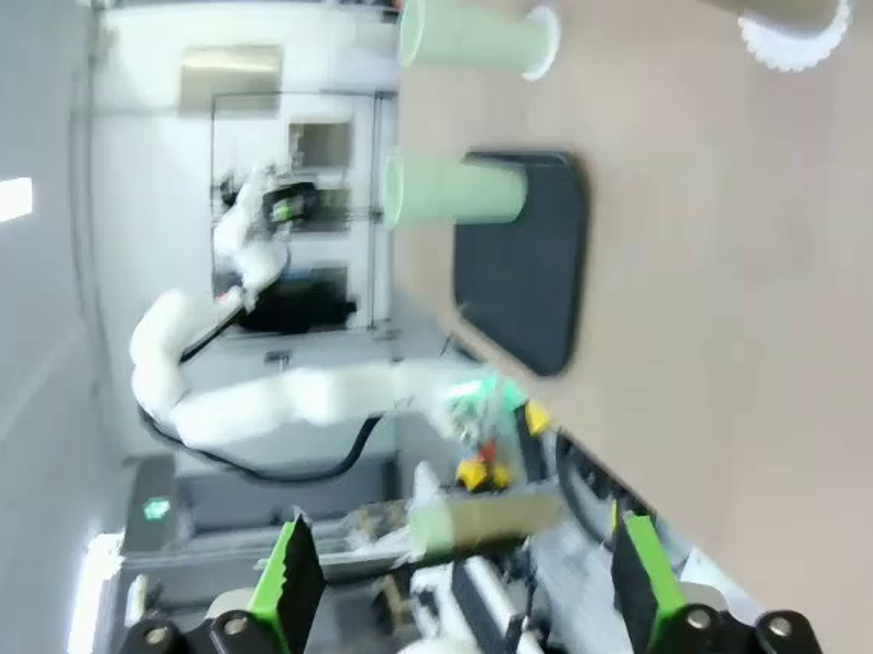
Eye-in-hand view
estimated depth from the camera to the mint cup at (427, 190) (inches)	23
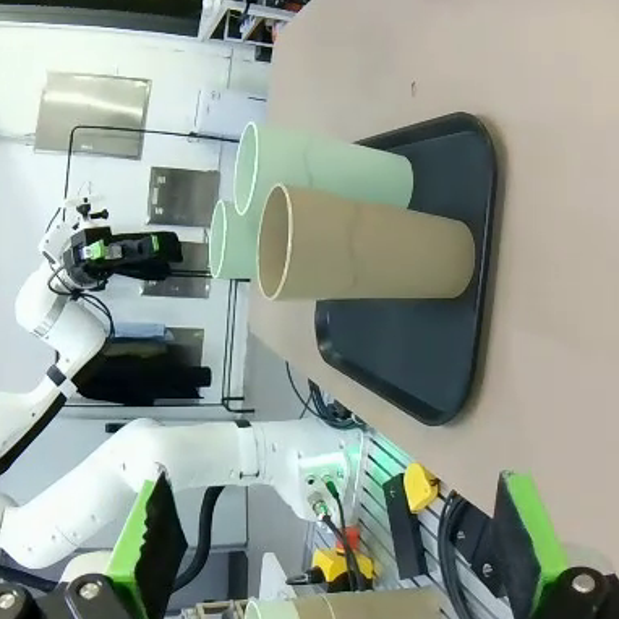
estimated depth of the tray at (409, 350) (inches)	22
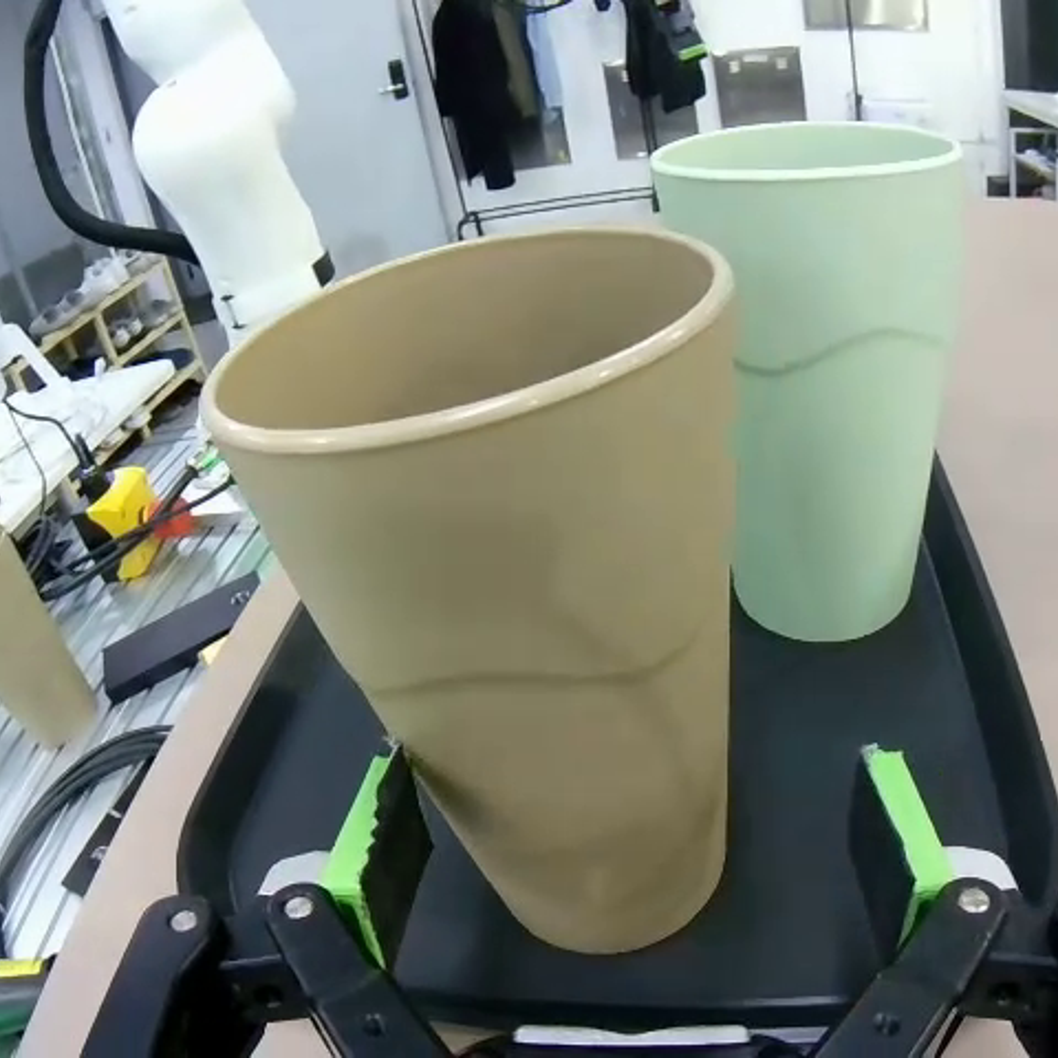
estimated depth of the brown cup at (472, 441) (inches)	3
